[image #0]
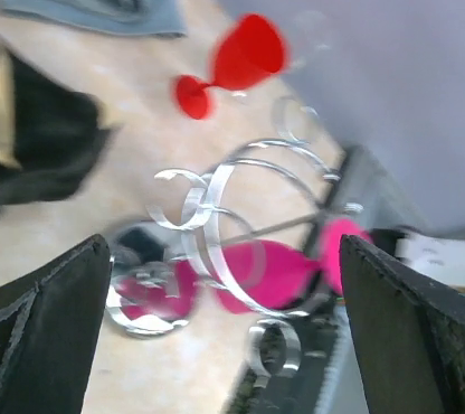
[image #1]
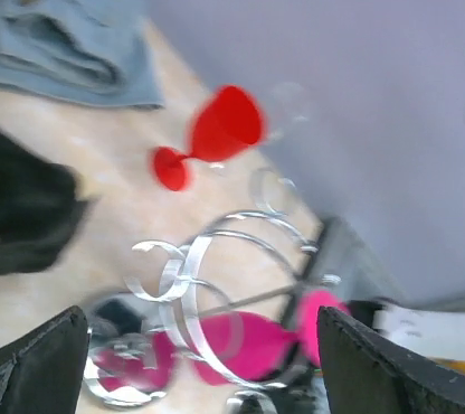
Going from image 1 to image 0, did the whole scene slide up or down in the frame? up
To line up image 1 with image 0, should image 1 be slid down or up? up
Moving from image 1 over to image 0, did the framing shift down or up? down
